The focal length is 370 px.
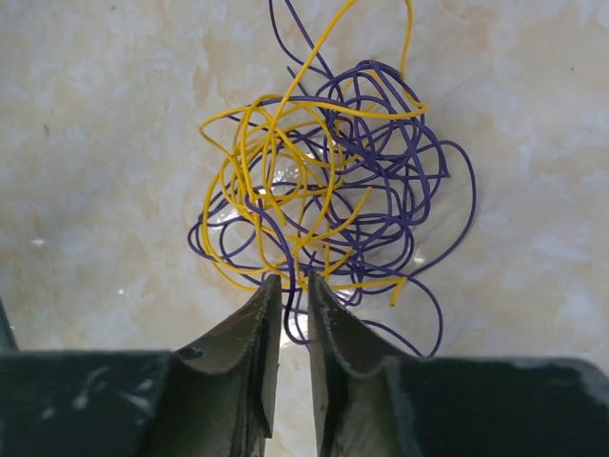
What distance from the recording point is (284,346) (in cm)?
22.3

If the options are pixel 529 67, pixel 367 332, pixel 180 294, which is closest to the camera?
pixel 367 332

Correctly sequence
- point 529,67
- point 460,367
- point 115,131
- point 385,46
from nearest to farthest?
point 460,367
point 529,67
point 385,46
point 115,131

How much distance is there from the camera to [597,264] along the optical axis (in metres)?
0.172

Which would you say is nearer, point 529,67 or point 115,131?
point 529,67

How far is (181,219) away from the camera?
0.826ft

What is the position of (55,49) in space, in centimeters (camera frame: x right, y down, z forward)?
(-20.2, -14.8, 29.9)

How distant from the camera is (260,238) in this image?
19.6 cm

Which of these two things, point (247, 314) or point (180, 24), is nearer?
point (247, 314)

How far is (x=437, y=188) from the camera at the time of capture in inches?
7.78

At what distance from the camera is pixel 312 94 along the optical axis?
8.76 inches

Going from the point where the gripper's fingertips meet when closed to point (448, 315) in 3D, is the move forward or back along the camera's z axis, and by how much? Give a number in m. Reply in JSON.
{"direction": "forward", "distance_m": 0.044}

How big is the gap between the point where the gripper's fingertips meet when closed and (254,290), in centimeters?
8.8

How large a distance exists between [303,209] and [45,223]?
0.221 metres

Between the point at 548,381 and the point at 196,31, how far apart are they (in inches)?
11.19

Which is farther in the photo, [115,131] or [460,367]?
[115,131]

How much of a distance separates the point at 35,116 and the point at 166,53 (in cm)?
13.6

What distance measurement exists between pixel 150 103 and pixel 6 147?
0.156 m

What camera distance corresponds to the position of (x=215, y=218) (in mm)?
242

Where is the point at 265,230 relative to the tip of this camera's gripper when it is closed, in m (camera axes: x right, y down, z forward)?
(-0.019, -0.021, 0.071)

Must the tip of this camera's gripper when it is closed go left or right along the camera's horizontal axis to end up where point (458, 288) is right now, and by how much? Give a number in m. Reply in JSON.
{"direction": "right", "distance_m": 0.083}

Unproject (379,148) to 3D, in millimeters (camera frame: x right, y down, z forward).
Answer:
(41, -46, 206)

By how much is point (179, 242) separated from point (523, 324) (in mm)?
208

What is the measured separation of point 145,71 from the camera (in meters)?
0.267

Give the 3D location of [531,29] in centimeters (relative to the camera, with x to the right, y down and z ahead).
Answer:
(11.4, -10.1, 18.6)

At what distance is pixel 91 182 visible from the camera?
281 mm

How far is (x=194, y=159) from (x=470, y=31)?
0.180 meters
